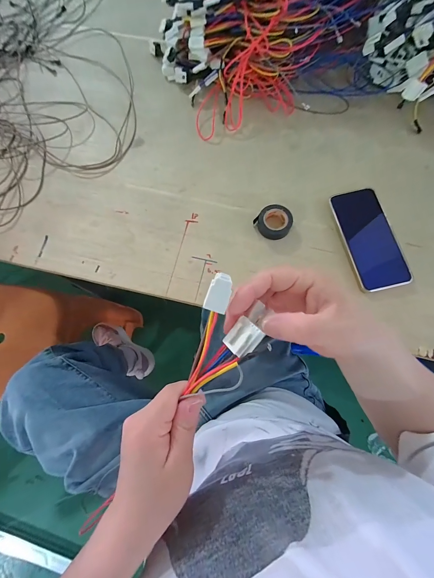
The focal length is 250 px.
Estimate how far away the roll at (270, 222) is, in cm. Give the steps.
Opposite edges: (286, 207), (262, 236)
True size parallel to the image plane: about 5.8 cm
Size in pixels = sqrt((286 - 262)^2 + (236 - 207)^2) = 38 px
Depth = focal length * true size / size in pixels = 250 * 5.8 / 38 = 38.2 cm
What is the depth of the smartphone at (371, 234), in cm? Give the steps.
Opposite edges: (349, 192), (389, 288)
True size parallel to the image plane: about 16.0 cm
Size in pixels = sqrt((389 - 349)^2 + (288 - 192)^2) = 104 px
Depth = focal length * true size / size in pixels = 250 * 16.0 / 104 = 38.5 cm
